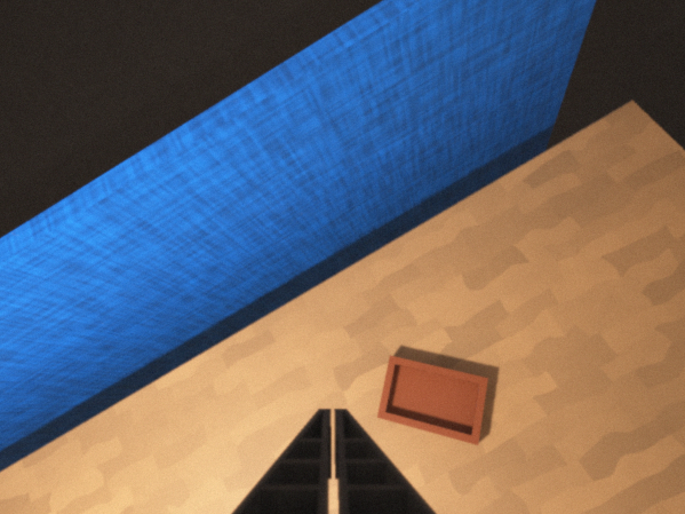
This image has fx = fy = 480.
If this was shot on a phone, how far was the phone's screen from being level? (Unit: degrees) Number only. 21
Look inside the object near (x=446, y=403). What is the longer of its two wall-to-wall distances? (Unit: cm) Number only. 7.0
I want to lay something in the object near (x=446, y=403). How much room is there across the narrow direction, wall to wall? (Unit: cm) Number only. 4.0
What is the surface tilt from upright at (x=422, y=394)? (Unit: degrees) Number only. 90
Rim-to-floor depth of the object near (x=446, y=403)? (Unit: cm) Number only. 0.9
